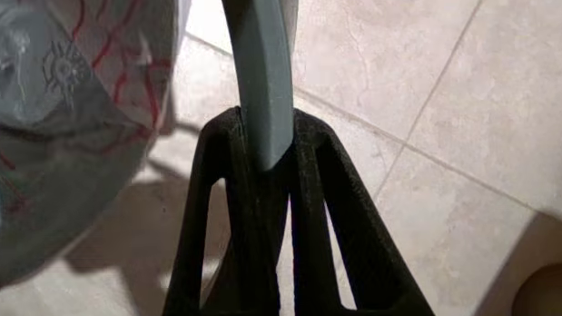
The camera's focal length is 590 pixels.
<question>In this picture, how far from the camera is the spot at pixel (154, 261)? Roughly is fine. Tell me briefly.</question>
<answer>About 55 cm.</answer>
<question>Let me know the depth of the spot at pixel (123, 258). Roughly is fine. Tell me briefly.</question>
<answer>Somewhere near 54 cm.</answer>
<question>How far is the spot at pixel (154, 261) away from the spot at pixel (546, 43)? Roughly is fine. Tell me briefly.</question>
<answer>Approximately 44 cm.</answer>
